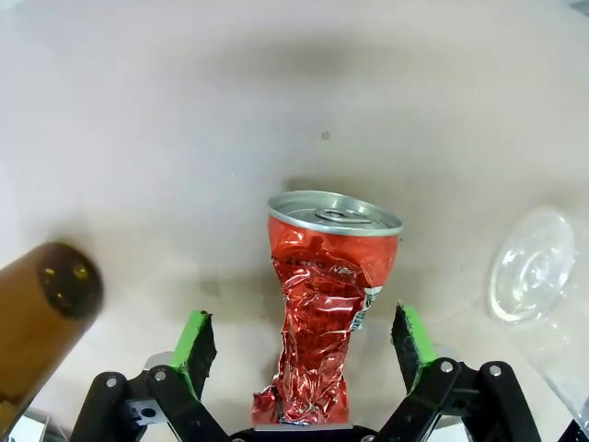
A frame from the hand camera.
Query: From the camera, how far is pixel (548, 271)? I need it in centimetres.
Result: 17.0 cm, roughly.
Query: Looking at this photo, what's the depth of the red can near (327, 295)? I need it in centimetres.
Result: Approximately 11.5 cm.
Query: Let me know the depth of pixel (297, 375). I need it in centimetres.
Result: 13.0 cm.
Query: Compute the depth of pixel (82, 299) in camera coordinates. I need it in centimetres.
Result: Maybe 14.5 cm.
Query: Can you tell how far pixel (160, 74) is from the camera? I need it in centimetres.
Result: Close to 13.5 cm.
Query: If I'm looking through this camera, how far away is pixel (438, 52)? I need it in centimetres.
Result: It's 13.5 cm away.
